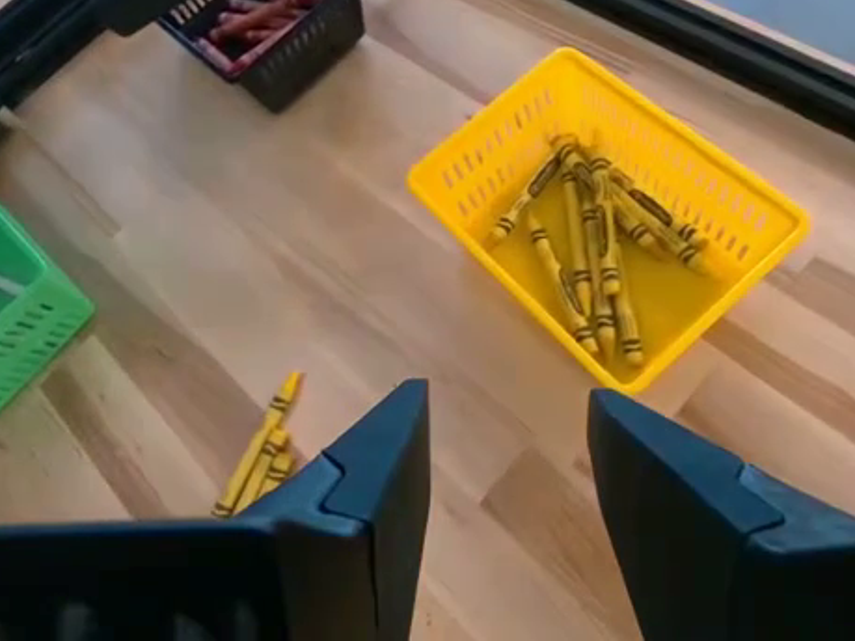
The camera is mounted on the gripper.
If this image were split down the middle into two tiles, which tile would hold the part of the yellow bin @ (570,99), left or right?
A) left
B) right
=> B)
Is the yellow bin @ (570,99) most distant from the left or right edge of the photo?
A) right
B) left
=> B)
